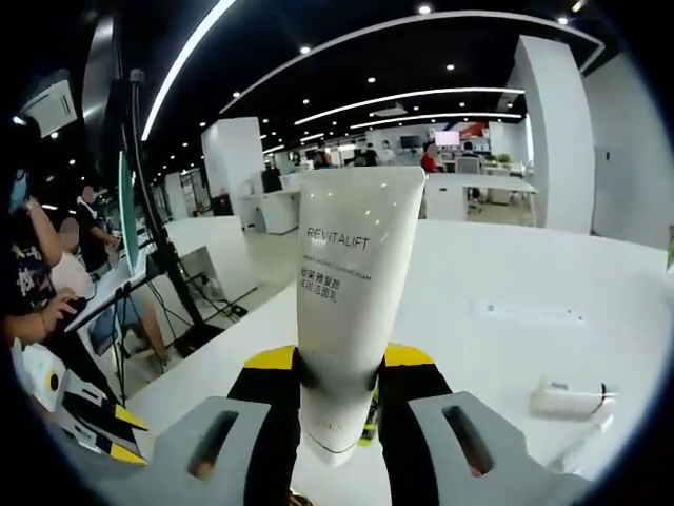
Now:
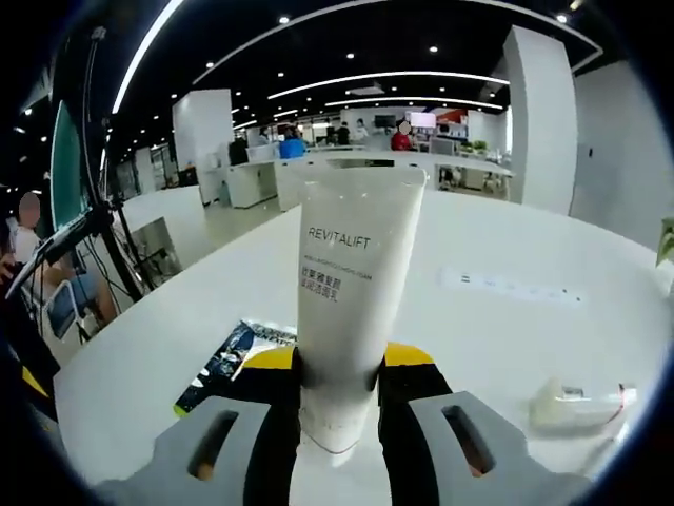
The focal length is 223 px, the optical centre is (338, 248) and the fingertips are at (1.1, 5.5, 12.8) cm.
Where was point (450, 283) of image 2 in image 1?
[478, 313]
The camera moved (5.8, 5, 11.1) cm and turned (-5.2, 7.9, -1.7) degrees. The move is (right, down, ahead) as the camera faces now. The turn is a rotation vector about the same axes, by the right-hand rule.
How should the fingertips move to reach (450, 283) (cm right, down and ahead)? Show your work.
Match in image 1: (478, 313)
Lens distortion: too large to triangulate
Depth by eye ≈ 29.1 cm
Right of the camera ≈ 16.1 cm
Down from the camera ≈ 5.0 cm
From the fingertips = (right, down, depth) - fingertips = (16.1, 5.0, 29.1) - (1.1, 5.5, 12.8) = (15.0, -0.5, 16.3) cm
Between the fingers? no
